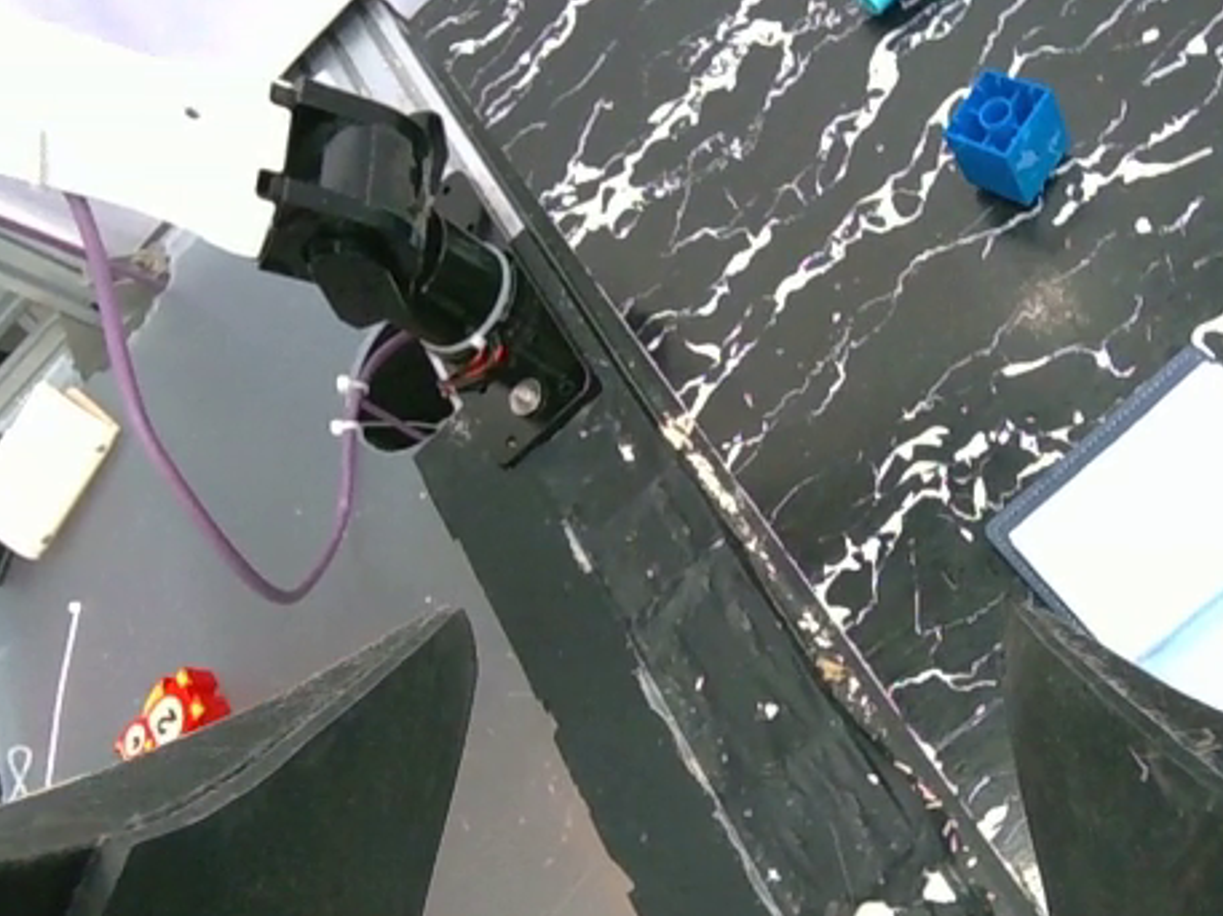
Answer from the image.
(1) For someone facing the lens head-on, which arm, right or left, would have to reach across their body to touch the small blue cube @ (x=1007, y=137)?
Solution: right
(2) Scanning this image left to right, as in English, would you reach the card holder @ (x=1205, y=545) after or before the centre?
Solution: after
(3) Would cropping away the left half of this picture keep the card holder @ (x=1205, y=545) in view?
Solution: yes
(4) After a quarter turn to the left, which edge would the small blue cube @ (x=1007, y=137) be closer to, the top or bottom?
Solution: top
